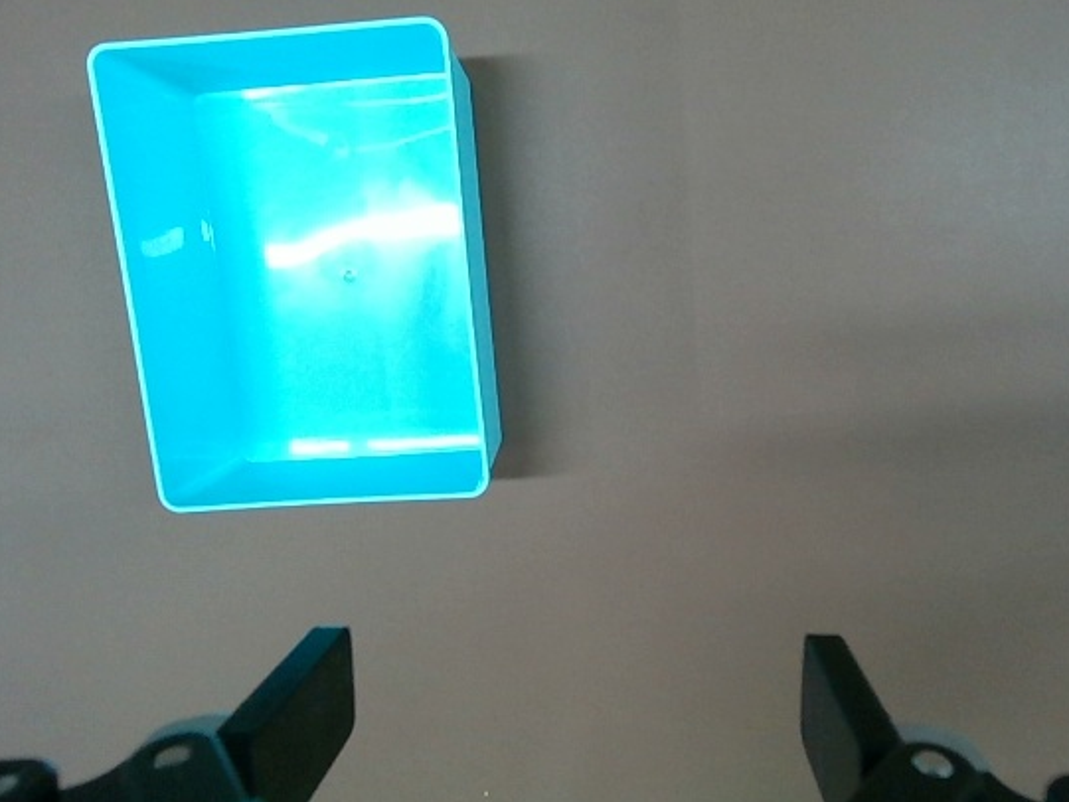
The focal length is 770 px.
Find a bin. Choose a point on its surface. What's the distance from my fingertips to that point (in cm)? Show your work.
Where the fingertips would meet: pixel (578, 677), depth: about 16.4 cm
Bin: pixel (267, 38), depth: about 49.9 cm
Ahead = object depth - fingertip depth = 49.9 - 16.4 = 33.5 cm
Right of the fingertips: about -22.6 cm
Down from the fingertips: about -29.2 cm
Straight-line distance = sqrt(ahead^2 + right^2 + down^2) = sqrt(33.5^2 + (-22.6)^2 + (-29.2)^2) = 49.9 cm
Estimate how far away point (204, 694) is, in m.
0.680
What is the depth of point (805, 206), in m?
0.599
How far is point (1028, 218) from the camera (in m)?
0.597
